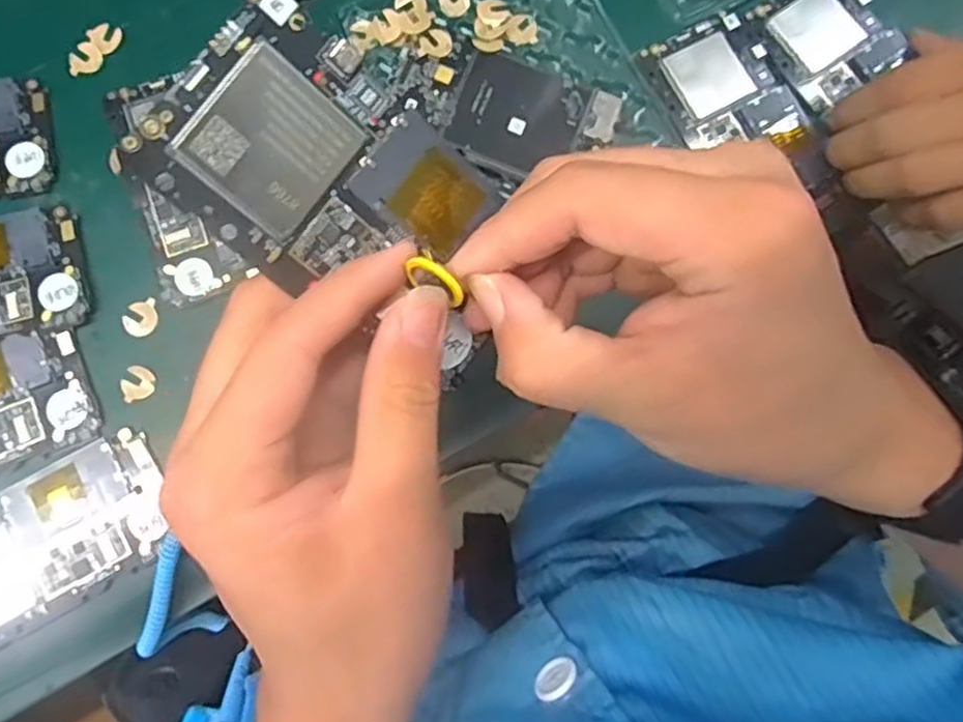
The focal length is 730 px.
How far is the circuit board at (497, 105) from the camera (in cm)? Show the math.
Endpoints: (399, 68), (600, 147)
True size ≈ 11.8 cm
Size in the image = sqrt((600 - 399)^2 + (147 - 68)^2) = 216 px
Depth = focal length * true size / size in the image = 730 * 11.8 / 216 = 39.9 cm
